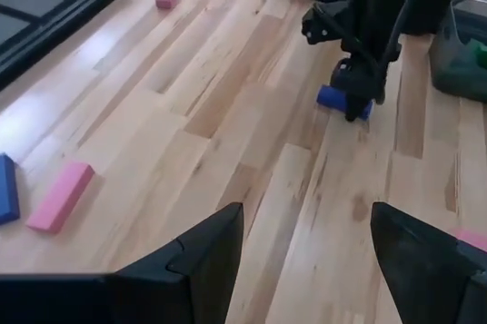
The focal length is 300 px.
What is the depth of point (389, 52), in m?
0.308
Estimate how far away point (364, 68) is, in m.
0.322
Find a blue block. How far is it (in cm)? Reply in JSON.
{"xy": [331, 98], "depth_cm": 41.0}
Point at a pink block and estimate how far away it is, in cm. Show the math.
Location: (48, 218)
Edge pixels: (50, 190), (73, 205)
Size in the image = sqrt((73 - 50)^2 + (205 - 190)^2) = 27 px
True size: about 2.7 cm
Distance from the camera = focal length * true size / size in the image = 300 * 2.7 / 27 = 30.0 cm
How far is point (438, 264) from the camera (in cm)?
6.8
